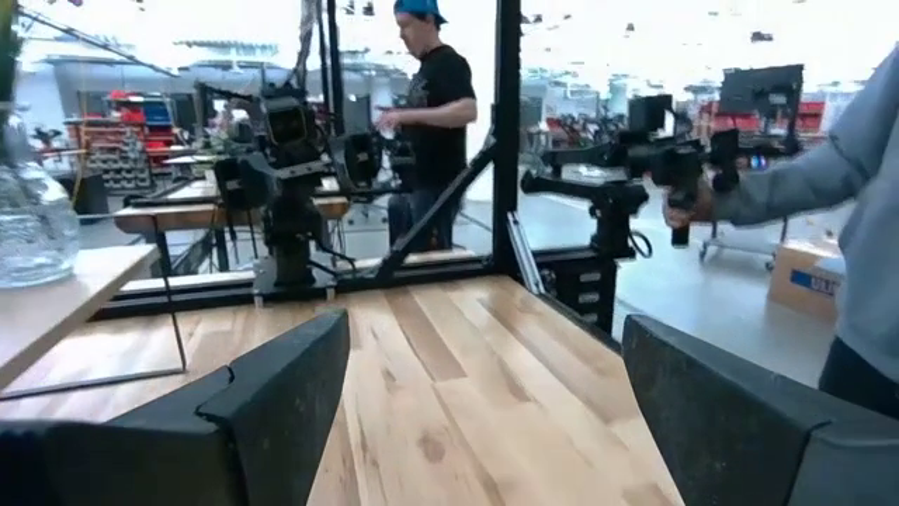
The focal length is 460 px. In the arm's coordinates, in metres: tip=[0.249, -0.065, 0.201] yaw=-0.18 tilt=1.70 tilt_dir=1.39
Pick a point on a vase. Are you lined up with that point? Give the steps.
Vase: at (38, 218)
Spot straight below the gripper: below the picture
Offset right in the picture ≈ -0.325 m
Offset up in the picture ≈ 0.236 m
Picture right, in the arm's axes = (cos(yaw), sin(yaw)) = (cos(-0.18), sin(-0.18)) = (0.984, -0.179)
Picture up, in the arm's axes = (-sin(yaw), cos(yaw)) = (0.179, 0.984)
Move = offset right · picture right + offset up · picture up = -0.325 · (0.984, -0.179) + 0.236 · (0.179, 0.984) = (-0.278, 0.290) m
New position = tip + move = (0.249, -0.065) + (-0.278, 0.290) = (-0.029, 0.225) m
Distance to move = √((-0.278)² + 0.290²) = 0.402 m
Lined up (within 0.02 m)? 0.402 ≥ 0.02, so no
